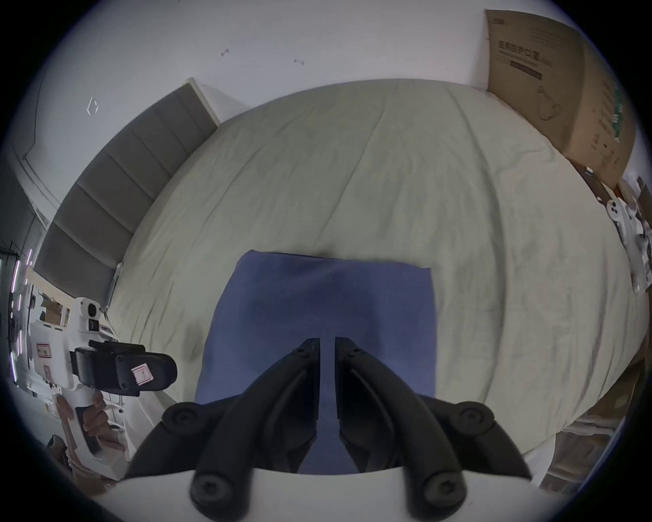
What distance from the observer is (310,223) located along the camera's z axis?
25.2 cm

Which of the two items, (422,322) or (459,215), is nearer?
(422,322)

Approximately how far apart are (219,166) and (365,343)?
1.820 ft

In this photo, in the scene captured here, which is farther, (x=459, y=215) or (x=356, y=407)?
(x=459, y=215)

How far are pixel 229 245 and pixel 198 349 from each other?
16.2 cm

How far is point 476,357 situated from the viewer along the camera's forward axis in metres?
0.13

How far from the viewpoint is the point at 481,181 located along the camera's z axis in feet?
0.71

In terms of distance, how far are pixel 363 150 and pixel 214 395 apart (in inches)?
16.52

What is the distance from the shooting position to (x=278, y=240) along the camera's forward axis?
25.2 cm

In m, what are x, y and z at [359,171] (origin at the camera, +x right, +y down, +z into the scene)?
(0.053, -0.140, 0.279)

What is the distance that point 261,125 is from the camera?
52.8cm

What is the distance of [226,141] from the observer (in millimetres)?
564

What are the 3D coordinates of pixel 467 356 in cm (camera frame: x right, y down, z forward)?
(13.3, 8.9, 13.4)

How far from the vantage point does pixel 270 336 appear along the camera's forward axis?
0.558ft

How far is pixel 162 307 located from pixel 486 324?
0.47 metres

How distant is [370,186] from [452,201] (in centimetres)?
11.7

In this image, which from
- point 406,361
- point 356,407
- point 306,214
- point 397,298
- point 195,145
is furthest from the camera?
point 195,145

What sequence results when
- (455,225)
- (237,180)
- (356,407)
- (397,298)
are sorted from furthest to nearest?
(237,180) → (455,225) → (397,298) → (356,407)

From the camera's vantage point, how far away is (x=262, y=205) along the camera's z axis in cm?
29.8

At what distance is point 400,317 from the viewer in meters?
0.16

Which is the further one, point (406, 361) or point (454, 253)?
point (454, 253)

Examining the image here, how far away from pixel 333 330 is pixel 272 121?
66.8 centimetres

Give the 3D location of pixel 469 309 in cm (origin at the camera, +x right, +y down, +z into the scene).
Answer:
(14.2, 4.7, 15.3)
